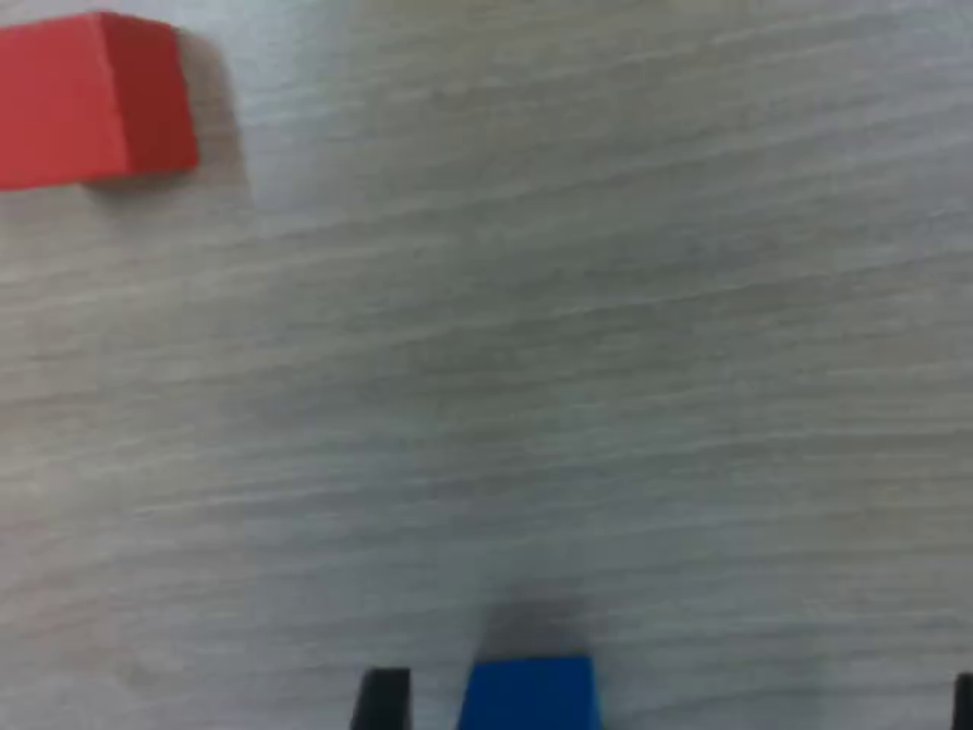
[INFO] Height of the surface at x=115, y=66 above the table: 25 mm
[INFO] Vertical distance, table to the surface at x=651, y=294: 0 mm
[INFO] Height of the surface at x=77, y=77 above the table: 27 mm
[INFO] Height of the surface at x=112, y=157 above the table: 27 mm
